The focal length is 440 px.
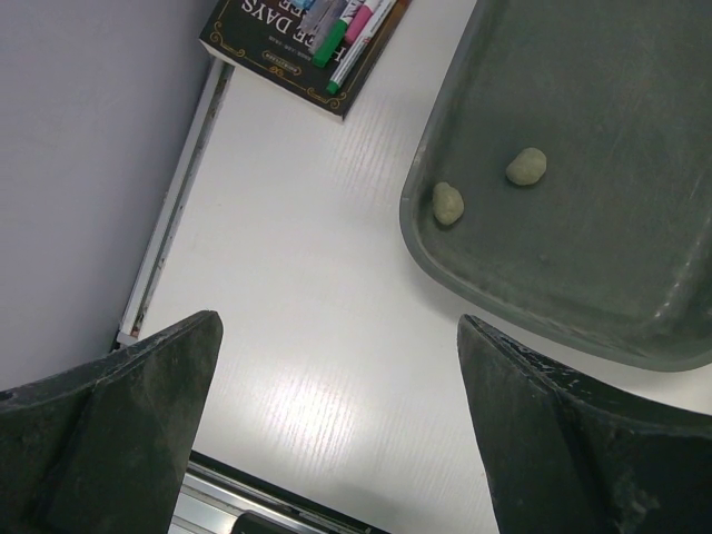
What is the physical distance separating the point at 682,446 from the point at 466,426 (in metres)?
0.327

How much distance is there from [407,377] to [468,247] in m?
0.123

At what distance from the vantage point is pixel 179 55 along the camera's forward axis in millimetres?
384

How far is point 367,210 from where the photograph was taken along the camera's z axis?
15.07 inches

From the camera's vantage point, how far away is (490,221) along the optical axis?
1.216 feet

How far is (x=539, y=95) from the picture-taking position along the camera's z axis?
370mm

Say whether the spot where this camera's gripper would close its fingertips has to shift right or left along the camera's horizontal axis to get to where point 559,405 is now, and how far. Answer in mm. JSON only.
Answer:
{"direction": "right", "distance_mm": 43}

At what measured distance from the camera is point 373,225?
0.382m

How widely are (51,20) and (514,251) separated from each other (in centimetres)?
36.4

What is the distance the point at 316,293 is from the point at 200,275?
0.356ft

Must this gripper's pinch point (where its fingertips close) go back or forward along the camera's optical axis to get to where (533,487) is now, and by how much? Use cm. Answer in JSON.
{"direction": "back", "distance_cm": 4.7}

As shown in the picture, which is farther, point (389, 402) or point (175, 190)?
point (175, 190)

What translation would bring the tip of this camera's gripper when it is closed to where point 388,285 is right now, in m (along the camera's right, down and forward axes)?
(0.029, -0.005, 0.230)

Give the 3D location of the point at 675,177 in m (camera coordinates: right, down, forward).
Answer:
(0.266, -0.077, 0.356)

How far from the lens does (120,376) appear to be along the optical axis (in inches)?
3.35

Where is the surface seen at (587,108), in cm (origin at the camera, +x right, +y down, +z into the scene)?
(19.8, -13.7, 36.5)

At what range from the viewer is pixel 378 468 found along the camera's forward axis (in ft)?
1.231

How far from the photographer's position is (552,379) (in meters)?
0.098

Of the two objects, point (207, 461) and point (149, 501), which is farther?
point (207, 461)

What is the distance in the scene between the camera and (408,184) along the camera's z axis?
1.050 ft

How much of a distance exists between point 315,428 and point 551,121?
1.096ft

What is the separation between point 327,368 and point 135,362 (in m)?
0.297

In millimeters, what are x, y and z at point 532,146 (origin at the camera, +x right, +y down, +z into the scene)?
(152, -105, 369)

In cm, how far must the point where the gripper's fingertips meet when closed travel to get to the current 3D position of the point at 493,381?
4.8

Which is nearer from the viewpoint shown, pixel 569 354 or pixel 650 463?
pixel 650 463
